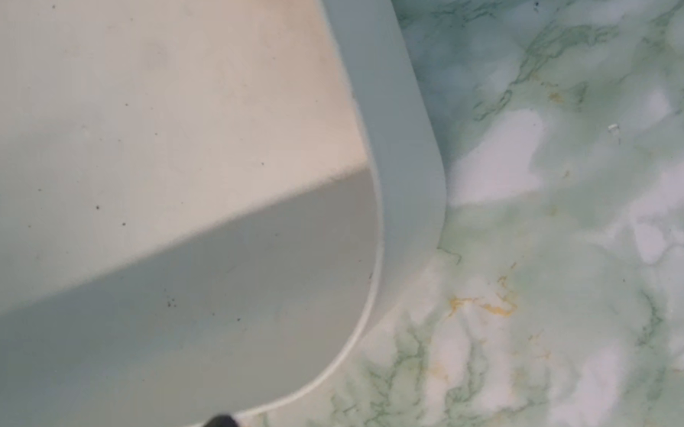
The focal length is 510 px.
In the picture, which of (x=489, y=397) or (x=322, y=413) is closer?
(x=489, y=397)

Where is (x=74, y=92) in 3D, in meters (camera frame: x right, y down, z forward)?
(-0.122, -0.057, 0.282)

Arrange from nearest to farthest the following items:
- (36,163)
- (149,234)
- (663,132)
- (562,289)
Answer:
(663,132), (562,289), (149,234), (36,163)

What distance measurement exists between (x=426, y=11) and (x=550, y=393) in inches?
5.87

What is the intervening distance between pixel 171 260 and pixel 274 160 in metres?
0.070

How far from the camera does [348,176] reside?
0.221 meters

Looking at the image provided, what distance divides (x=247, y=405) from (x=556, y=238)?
11.5cm

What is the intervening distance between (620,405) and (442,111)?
12.5 cm

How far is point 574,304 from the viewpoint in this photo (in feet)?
0.602

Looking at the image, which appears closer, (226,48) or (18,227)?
(226,48)

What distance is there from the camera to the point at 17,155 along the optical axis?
0.300m

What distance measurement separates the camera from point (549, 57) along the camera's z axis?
17.8 cm

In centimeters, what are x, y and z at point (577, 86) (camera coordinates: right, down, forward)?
(8.8, -4.4, 17.5)

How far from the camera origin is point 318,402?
0.793ft

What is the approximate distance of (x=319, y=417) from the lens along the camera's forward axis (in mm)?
242

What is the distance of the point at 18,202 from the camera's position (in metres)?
0.302

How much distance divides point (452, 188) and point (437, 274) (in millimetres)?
34

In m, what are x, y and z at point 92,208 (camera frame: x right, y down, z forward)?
(-0.112, -0.004, 0.283)

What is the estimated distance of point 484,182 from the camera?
0.195 meters

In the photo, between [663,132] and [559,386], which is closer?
[663,132]

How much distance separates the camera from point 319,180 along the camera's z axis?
228 mm

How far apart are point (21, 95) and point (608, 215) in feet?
0.931

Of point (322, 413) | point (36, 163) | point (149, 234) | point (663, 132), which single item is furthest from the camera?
point (36, 163)
